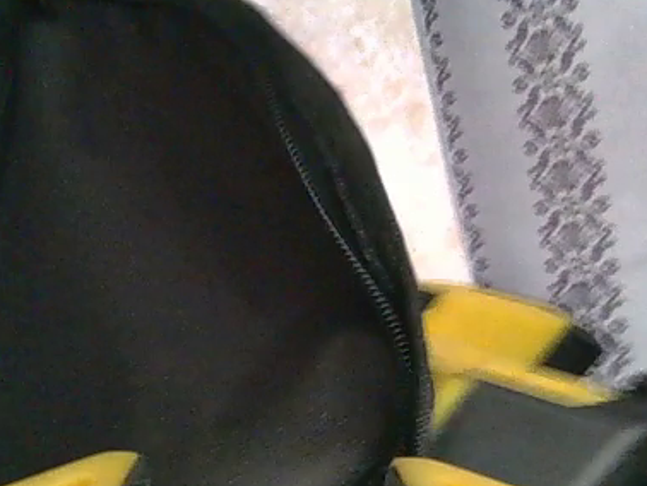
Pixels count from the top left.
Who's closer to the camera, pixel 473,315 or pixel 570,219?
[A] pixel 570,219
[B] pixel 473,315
B

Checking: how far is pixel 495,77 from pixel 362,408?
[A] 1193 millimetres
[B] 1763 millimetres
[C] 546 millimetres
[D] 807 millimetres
C

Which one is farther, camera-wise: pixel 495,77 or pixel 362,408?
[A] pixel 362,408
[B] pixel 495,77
B

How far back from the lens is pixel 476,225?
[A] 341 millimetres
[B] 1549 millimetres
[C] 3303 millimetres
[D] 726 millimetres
D

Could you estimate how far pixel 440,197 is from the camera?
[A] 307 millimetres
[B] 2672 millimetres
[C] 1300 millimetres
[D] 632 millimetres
D

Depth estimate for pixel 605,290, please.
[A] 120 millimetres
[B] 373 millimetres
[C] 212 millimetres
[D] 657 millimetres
D

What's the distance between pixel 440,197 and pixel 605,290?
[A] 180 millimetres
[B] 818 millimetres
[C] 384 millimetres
A

